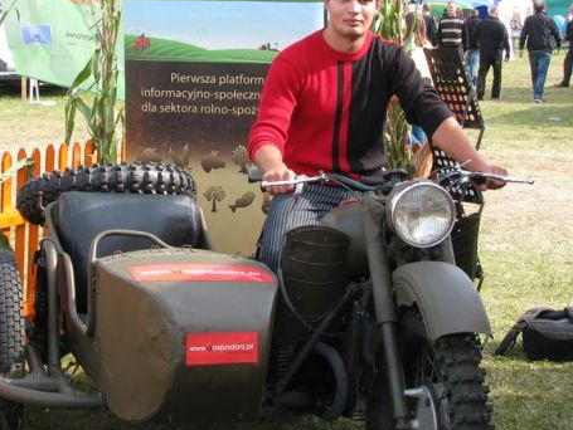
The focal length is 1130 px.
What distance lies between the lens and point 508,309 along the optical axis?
22.8 ft

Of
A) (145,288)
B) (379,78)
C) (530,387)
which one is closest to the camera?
(145,288)

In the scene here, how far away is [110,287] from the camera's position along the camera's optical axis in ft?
12.3

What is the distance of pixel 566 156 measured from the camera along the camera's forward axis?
49.4ft

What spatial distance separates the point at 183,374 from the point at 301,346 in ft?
1.97

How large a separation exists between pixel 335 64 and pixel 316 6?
1.73 metres

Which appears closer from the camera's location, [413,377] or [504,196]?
[413,377]

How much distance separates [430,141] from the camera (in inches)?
182

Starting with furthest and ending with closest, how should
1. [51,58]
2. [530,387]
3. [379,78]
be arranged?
[51,58] > [530,387] > [379,78]

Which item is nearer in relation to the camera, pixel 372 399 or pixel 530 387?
pixel 372 399

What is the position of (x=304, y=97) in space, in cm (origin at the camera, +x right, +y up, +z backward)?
(7, 45, -433)

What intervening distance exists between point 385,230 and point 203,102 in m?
2.67

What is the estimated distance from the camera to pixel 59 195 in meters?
4.61

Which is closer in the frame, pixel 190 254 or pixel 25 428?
pixel 190 254

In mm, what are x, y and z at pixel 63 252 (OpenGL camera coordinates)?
(-873, -146, -4379)

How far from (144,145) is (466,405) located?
10.8ft

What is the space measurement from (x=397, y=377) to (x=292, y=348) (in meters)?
0.54

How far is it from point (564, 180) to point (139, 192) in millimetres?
8967

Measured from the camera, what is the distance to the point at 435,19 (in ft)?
97.9

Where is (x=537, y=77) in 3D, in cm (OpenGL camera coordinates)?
(521, 288, -2380)

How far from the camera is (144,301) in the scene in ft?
11.6

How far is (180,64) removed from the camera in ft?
20.0

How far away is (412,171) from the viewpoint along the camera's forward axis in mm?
6014
